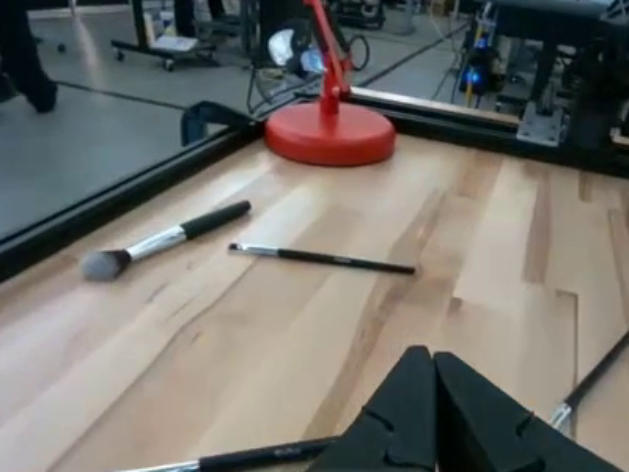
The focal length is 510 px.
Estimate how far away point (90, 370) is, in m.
0.27
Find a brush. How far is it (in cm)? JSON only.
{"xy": [106, 263], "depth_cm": 33.2}
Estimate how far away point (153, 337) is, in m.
0.29
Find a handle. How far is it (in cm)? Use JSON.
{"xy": [206, 222], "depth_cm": 39.6}
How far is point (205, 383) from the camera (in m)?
0.27
